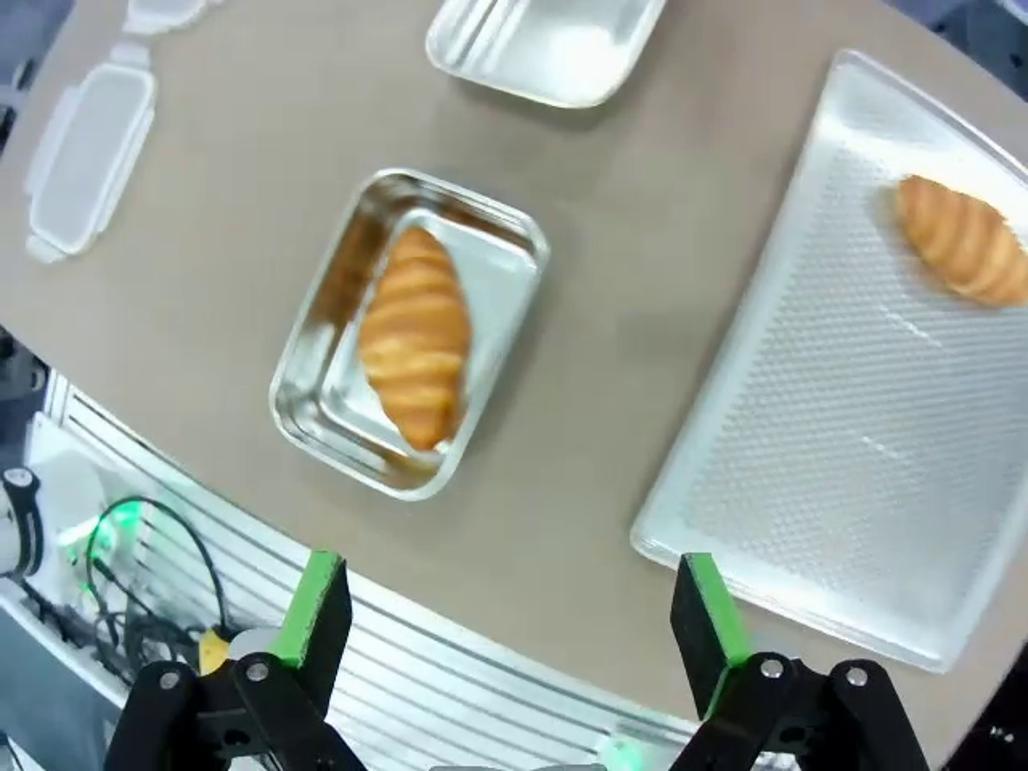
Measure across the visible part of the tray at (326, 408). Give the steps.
True size ~ 18.8 cm
Edges: (342, 471), (467, 189)
Size in the image = sqrt((467 - 342)**2 + (471 - 189)**2) = 308 px
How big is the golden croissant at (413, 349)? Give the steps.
True size ~ 12.9 cm
Edges: (400, 432), (431, 235)
Size in the image = sqrt((431 - 400)**2 + (432 - 235)**2) = 199 px
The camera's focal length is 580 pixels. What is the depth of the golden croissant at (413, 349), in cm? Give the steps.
Distance = focal length * true size / size in the image = 580 * 12.9 / 199 = 37.6 cm
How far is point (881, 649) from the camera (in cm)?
35.5
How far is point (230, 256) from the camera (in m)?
0.410
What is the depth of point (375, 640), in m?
0.559
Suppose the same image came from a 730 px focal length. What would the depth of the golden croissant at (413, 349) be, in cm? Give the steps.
Distance = focal length * true size / size in the image = 730 * 12.9 / 199 = 47.3 cm
